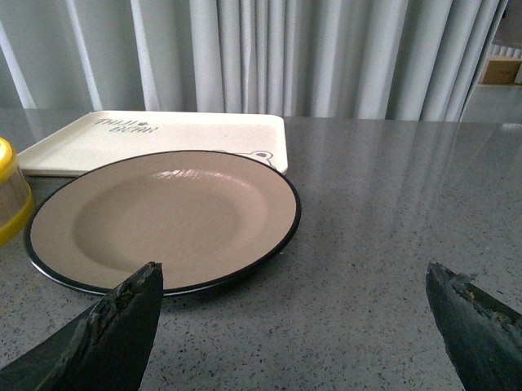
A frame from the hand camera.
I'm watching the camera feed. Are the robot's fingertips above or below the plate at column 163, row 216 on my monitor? Below.
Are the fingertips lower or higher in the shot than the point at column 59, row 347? Higher.
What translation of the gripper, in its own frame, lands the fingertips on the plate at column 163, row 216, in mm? left by 106; down by 107; forward by 196
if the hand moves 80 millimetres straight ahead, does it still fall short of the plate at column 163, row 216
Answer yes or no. Yes.
